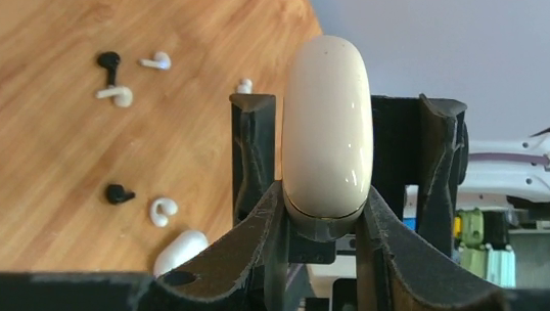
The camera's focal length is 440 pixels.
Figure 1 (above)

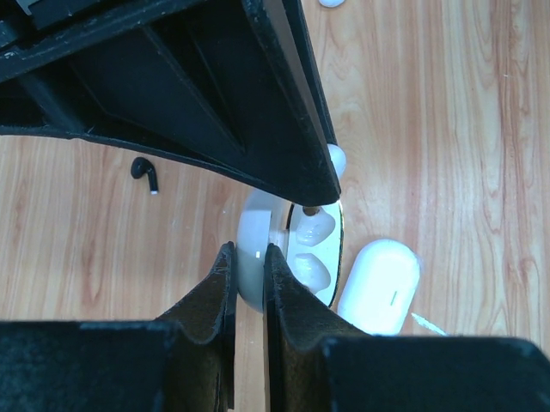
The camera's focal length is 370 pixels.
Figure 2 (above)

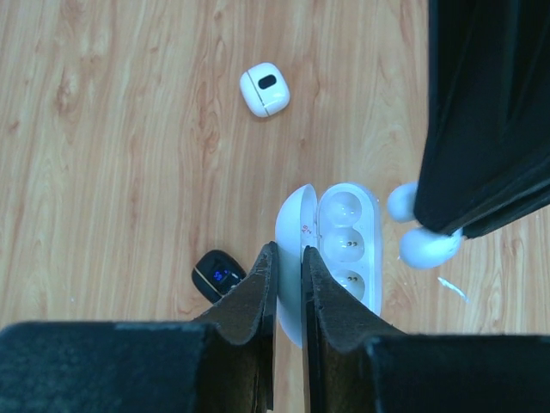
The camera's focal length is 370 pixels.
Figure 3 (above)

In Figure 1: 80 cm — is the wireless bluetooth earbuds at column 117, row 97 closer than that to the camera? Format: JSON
{"result": true}
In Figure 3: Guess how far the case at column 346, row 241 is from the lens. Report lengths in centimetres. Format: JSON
{"result_cm": 14.9}
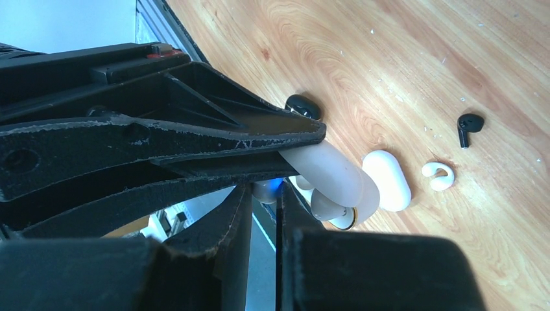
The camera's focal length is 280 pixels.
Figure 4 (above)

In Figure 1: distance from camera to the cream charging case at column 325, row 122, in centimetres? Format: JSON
{"result_cm": 10.0}
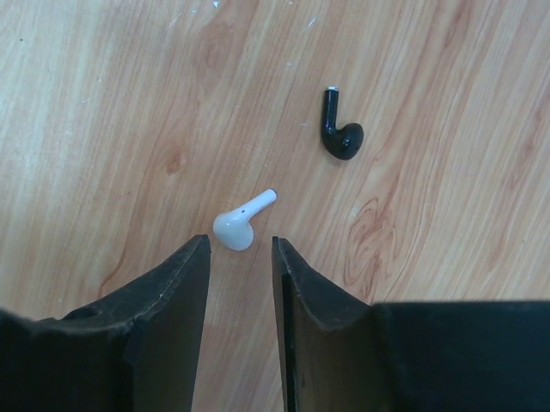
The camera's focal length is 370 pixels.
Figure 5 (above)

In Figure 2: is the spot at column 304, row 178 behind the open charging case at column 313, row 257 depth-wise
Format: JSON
{"result": false}
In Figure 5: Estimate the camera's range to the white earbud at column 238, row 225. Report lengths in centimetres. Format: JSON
{"result_cm": 15.4}
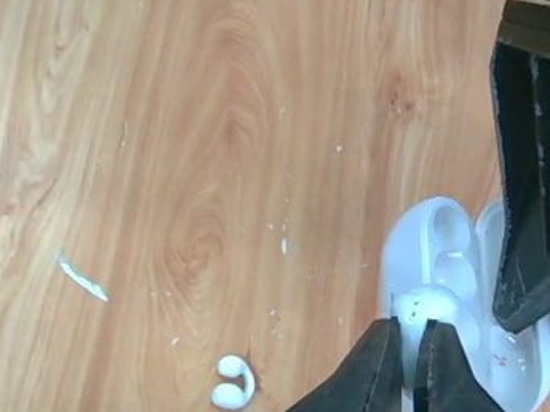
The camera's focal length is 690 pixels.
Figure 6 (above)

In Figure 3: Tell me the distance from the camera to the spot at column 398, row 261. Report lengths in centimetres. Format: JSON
{"result_cm": 34.4}
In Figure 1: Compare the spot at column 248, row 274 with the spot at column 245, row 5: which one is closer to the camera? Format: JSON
{"result": "spot at column 248, row 274"}
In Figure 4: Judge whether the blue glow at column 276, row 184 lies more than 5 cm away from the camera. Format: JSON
{"result": true}
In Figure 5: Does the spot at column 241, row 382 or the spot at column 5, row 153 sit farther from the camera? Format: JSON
{"result": "spot at column 241, row 382"}
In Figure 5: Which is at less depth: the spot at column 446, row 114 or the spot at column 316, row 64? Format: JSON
{"result": "spot at column 316, row 64"}
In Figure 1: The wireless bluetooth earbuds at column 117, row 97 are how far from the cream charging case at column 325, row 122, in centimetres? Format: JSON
{"result_cm": 34.5}
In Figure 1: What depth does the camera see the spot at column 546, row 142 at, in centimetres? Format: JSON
{"result_cm": 38.5}
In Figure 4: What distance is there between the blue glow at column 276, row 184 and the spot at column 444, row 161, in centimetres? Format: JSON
{"result_cm": 20.2}
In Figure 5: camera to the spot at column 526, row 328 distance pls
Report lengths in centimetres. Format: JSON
{"result_cm": 3.4}
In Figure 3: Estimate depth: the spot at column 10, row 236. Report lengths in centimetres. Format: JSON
{"result_cm": 44.1}
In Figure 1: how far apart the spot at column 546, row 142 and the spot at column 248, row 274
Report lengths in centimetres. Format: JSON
{"result_cm": 40.4}
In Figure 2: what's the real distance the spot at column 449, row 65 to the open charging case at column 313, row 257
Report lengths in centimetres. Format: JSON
{"result_cm": 20.3}
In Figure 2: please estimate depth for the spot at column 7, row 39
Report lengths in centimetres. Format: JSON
{"result_cm": 7.3}
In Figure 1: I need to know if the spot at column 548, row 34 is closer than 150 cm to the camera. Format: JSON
{"result": true}
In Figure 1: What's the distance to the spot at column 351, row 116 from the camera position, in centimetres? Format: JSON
{"result_cm": 10.1}
